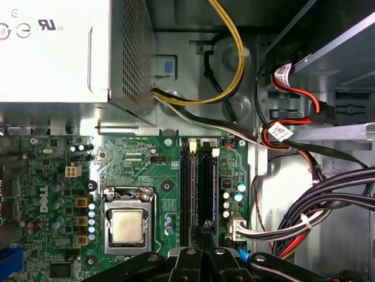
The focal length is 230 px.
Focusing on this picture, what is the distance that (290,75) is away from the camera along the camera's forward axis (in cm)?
17.5

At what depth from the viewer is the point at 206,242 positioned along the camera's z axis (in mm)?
128

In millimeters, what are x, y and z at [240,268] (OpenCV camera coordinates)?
(22, 51, 94)

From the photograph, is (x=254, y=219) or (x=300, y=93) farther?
(x=254, y=219)

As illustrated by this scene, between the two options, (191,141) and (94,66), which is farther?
(191,141)

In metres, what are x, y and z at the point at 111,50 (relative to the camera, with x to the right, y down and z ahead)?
(-0.029, -0.036, 0.088)

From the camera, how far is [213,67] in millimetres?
241

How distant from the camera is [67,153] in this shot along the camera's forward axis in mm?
228

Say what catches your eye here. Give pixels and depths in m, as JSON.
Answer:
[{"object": "CPU", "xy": [129, 226], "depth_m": 0.223}, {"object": "power supply", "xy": [58, 53], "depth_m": 0.087}]

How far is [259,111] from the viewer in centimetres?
17.2

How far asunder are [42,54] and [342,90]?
251 mm

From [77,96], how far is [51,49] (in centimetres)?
2.0

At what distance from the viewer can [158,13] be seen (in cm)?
20.7

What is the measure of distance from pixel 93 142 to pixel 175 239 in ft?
0.41

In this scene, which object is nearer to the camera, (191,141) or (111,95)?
(111,95)

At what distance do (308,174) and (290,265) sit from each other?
175mm

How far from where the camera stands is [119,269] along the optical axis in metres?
0.09

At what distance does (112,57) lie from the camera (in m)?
0.09
